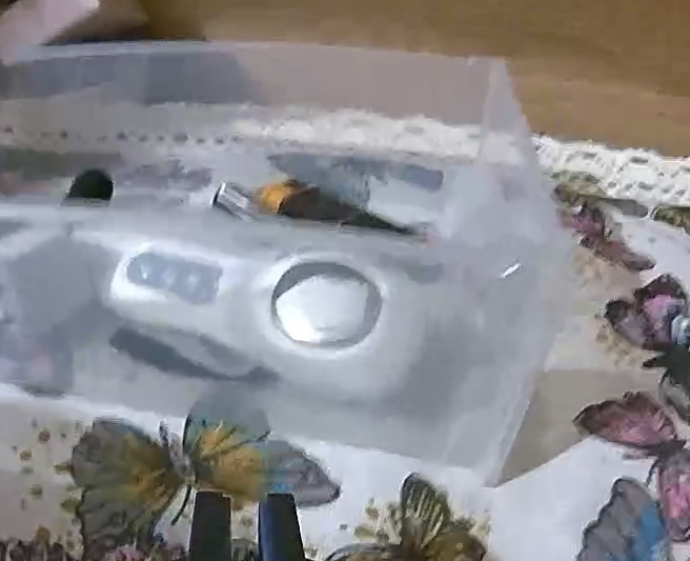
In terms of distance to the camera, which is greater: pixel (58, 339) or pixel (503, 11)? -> Pixel (503, 11).
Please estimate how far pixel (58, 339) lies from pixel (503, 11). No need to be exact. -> 0.32m.
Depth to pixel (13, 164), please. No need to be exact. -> 0.32m.
